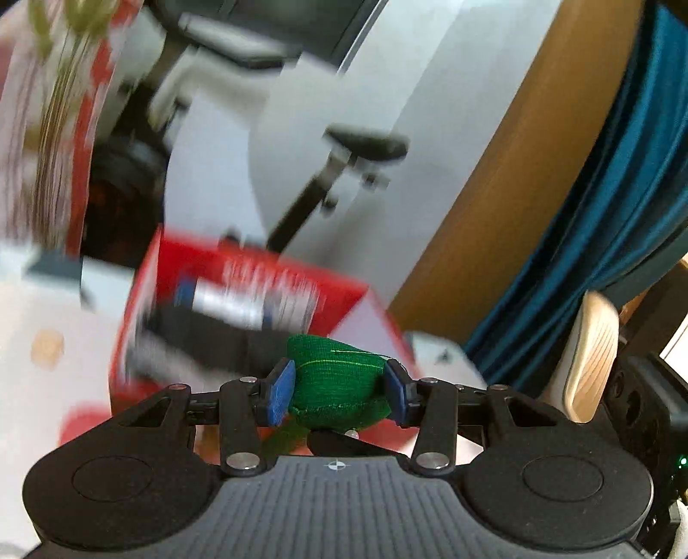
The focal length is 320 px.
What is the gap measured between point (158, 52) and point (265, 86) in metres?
0.411

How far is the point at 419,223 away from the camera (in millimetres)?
864

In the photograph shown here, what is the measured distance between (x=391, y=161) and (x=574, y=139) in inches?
21.66

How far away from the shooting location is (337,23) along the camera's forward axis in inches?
37.46

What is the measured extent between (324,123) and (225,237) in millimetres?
609

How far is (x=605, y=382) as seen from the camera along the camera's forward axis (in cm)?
61.4

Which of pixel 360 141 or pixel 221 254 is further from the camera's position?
pixel 360 141

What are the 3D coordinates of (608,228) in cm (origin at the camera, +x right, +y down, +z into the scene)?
(74.5, -16.6, 63.6)

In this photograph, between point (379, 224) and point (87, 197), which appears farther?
point (379, 224)

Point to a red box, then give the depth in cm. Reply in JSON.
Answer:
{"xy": [241, 293], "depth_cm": 41.0}

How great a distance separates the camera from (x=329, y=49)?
1014mm

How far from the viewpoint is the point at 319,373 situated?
132 millimetres

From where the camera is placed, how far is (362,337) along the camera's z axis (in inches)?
17.20

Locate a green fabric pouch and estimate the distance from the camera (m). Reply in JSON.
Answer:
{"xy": [336, 382], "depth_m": 0.130}

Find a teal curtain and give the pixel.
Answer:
(623, 193)

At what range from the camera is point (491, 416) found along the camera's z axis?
75 millimetres

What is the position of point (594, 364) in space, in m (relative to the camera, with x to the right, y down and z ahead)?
(0.649, 0.192, 0.603)

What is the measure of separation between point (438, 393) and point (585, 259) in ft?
2.919

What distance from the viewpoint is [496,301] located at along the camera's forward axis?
0.918m

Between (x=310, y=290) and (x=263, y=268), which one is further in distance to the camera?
(x=310, y=290)
